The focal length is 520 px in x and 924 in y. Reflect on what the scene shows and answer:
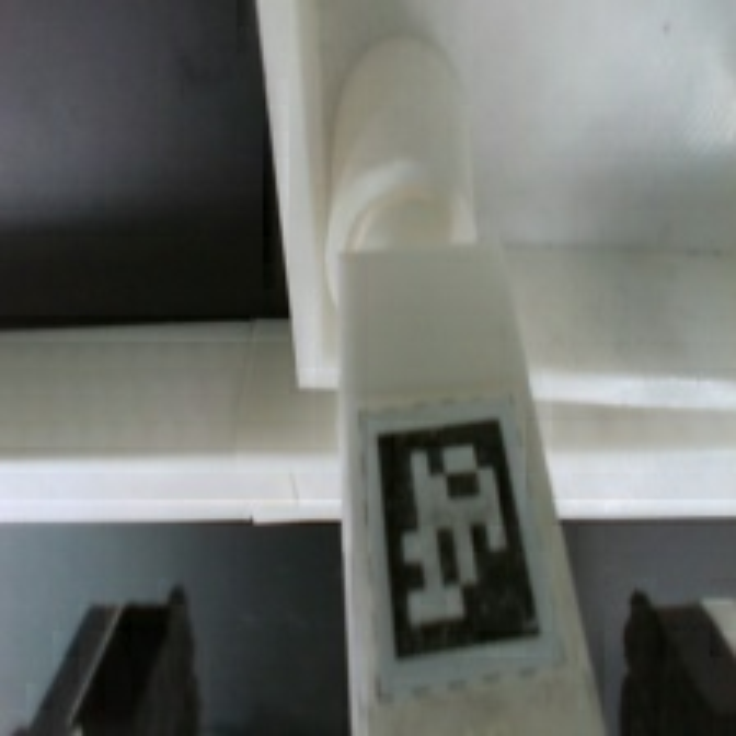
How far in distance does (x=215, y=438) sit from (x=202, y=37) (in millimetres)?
62

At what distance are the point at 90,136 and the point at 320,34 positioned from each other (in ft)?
0.21

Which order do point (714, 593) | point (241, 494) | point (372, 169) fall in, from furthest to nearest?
point (714, 593) → point (241, 494) → point (372, 169)

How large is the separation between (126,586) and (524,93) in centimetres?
22.9

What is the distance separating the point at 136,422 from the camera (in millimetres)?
153

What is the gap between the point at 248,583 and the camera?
251 millimetres

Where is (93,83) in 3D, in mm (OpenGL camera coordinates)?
(-69, 39, -129)

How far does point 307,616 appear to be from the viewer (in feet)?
0.87

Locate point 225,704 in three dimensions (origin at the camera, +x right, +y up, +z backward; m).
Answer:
(-0.092, -0.119, -0.323)

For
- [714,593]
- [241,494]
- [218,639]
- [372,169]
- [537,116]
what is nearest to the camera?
[372,169]

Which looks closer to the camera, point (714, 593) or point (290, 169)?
point (290, 169)

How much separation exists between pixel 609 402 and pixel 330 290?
7.6 centimetres

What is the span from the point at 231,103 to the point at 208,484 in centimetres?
6.3

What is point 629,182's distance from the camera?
134mm

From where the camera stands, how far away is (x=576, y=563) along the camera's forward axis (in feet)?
0.75

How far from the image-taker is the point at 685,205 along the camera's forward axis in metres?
0.14

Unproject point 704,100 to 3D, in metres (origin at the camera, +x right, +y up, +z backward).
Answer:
(0.078, 0.035, -0.123)

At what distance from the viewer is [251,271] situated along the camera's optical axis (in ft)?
0.51

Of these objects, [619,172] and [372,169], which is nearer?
[372,169]

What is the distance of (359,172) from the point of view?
0.349 feet

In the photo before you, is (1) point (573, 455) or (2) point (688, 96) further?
(1) point (573, 455)

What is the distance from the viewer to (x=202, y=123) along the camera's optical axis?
132 millimetres
